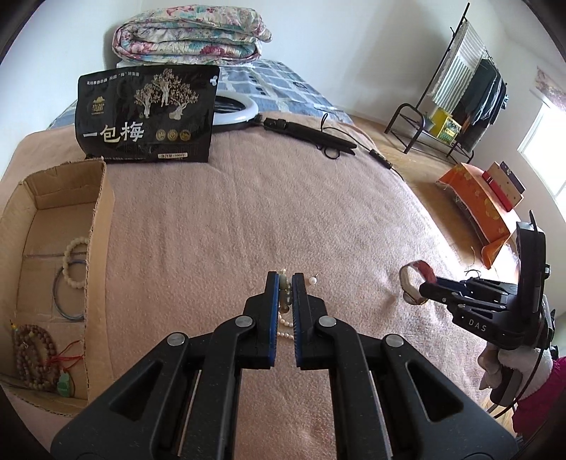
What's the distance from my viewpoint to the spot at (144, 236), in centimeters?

About 21.1 centimeters.

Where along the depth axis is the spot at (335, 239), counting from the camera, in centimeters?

About 29.0 centimeters.

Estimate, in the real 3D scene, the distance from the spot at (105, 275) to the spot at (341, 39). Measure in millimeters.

About 1849 millimeters.

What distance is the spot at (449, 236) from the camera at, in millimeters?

About 1029 millimeters.

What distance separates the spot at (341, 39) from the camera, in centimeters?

About 116.2 centimeters.

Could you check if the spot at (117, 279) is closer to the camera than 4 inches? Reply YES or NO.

NO.

